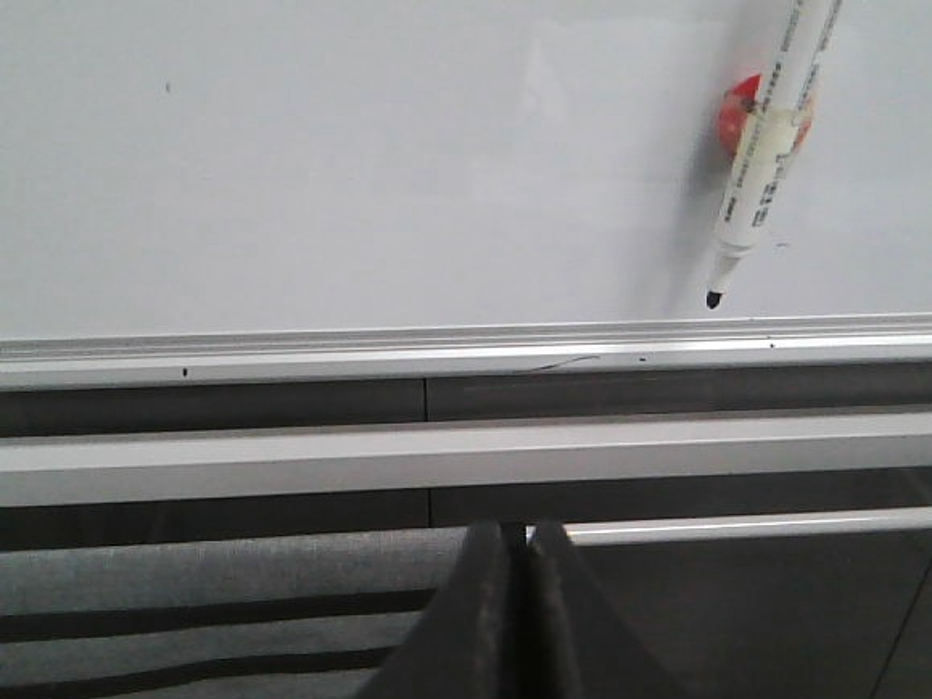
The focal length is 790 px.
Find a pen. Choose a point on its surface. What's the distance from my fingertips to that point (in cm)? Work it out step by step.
Where the fingertips would meet: at (513, 580), depth ≈ 11.6 cm
Pen: at (763, 152), depth ≈ 23.4 cm
Ahead = object depth - fingertip depth = 23.4 - 11.6 = 11.8 cm
Right of the fingertips ≈ 7.3 cm
Down from the fingertips ≈ -9.2 cm
Total distance = sqrt(ahead^2 + right^2 + down^2) = sqrt(11.8^2 + 7.3^2 + (-9.2)^2) = 16.6 cm
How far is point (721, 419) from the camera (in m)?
0.329
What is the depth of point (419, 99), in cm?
23.9
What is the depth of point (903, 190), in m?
0.271
